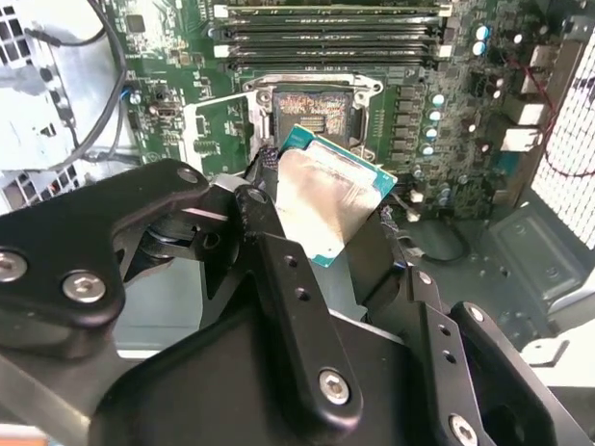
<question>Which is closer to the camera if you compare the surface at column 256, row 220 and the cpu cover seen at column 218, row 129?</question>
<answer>surface at column 256, row 220</answer>
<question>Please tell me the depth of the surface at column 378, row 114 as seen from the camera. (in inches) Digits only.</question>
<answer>11.5</answer>
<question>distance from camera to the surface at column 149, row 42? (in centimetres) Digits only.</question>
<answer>26.4</answer>
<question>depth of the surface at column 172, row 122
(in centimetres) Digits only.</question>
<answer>29.9</answer>
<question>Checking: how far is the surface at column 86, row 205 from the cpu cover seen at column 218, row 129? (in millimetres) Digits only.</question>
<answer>237</answer>
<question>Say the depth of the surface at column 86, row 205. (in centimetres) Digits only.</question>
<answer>7.5</answer>
